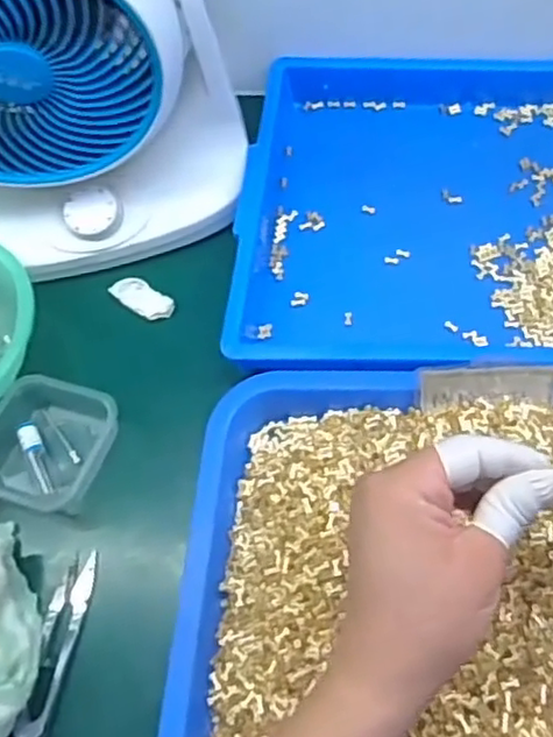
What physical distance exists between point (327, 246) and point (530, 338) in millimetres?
172

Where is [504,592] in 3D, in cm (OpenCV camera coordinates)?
(13.1, 12.5, 40.6)

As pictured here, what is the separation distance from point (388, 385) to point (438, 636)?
0.19m

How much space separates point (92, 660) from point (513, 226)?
16.32 inches

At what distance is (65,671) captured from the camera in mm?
469

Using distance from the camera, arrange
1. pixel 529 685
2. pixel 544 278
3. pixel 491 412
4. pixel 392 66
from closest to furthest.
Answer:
pixel 529 685 → pixel 491 412 → pixel 544 278 → pixel 392 66

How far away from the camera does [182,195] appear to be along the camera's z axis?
1.880 feet

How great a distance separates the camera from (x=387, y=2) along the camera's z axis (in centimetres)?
60.6

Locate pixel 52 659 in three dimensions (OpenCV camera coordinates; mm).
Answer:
(-127, 169, 471)

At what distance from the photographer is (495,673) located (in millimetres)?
387

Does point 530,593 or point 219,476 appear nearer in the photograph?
point 530,593

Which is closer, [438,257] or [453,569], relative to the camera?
[453,569]

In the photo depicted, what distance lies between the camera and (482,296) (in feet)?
1.71

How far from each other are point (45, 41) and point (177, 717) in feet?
1.29

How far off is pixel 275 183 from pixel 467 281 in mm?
181

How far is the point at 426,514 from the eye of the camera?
0.32 meters

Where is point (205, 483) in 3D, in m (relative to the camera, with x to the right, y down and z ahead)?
(-0.040, 0.069, 0.468)

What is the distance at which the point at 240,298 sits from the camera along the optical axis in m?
0.51

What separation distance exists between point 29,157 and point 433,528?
1.223ft

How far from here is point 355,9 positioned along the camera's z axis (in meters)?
0.62

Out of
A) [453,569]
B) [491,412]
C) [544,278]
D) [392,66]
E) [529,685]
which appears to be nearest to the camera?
[453,569]

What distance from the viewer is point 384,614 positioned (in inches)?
12.23

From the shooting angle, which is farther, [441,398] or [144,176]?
[144,176]
